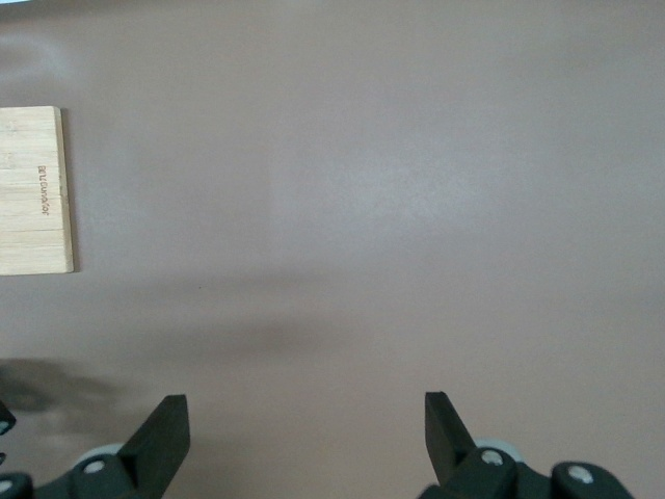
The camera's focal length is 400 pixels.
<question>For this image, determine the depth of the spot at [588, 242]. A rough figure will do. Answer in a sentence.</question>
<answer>The distance from the camera to the spot at [588, 242] is 0.58 m.</answer>
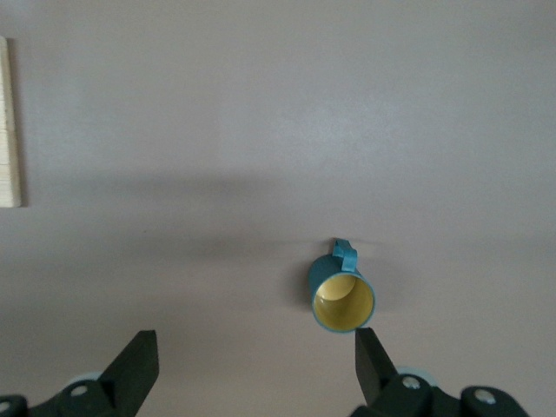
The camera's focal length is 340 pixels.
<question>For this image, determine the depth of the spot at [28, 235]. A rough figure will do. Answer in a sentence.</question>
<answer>The distance from the camera to the spot at [28, 235] is 0.51 m.</answer>
